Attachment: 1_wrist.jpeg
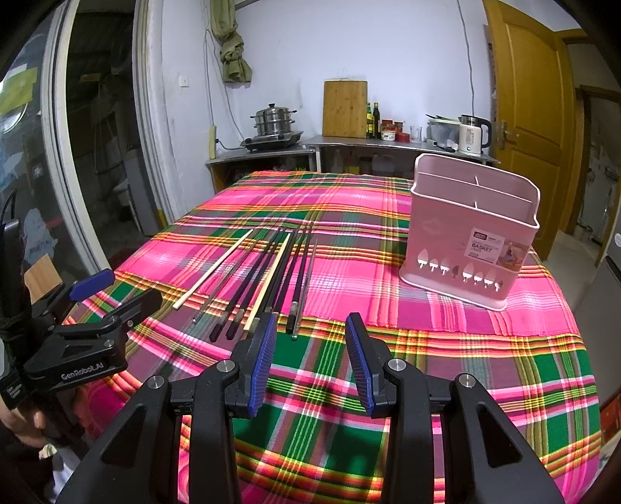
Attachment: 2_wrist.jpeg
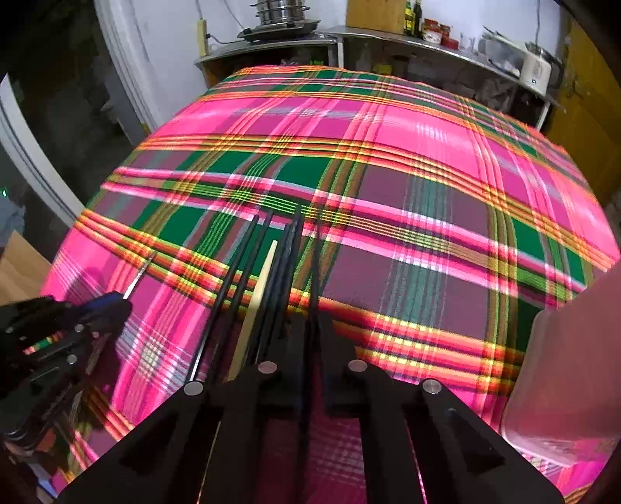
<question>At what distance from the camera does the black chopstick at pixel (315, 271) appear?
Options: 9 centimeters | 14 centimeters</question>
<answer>14 centimeters</answer>
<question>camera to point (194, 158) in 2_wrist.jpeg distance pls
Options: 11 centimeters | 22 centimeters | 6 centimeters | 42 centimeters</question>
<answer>22 centimeters</answer>
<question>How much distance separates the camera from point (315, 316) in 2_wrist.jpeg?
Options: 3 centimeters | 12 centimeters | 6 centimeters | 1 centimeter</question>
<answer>12 centimeters</answer>
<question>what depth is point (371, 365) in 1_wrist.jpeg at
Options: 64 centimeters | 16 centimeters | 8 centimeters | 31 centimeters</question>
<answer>8 centimeters</answer>
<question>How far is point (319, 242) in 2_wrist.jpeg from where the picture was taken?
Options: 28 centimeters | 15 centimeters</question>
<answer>15 centimeters</answer>
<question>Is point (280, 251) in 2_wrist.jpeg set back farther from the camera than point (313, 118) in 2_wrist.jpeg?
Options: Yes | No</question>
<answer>No</answer>
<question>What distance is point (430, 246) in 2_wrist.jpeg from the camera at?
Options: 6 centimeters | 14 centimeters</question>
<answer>14 centimeters</answer>
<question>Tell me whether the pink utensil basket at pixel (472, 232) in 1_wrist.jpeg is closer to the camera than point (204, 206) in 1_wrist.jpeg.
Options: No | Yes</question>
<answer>Yes</answer>
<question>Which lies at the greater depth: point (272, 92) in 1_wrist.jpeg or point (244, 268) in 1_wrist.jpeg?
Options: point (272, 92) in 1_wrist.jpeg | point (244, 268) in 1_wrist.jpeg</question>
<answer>point (272, 92) in 1_wrist.jpeg</answer>
